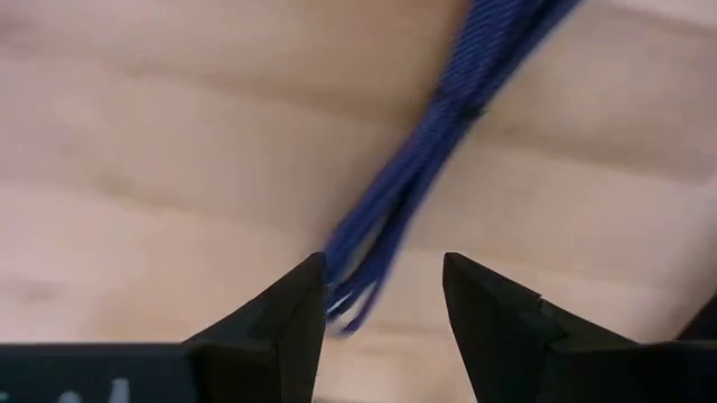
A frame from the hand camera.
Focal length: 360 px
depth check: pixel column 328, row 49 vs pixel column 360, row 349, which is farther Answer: Pixel column 360, row 349.
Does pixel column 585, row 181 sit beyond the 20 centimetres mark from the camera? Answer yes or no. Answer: No.
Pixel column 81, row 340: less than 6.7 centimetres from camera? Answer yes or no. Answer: No.
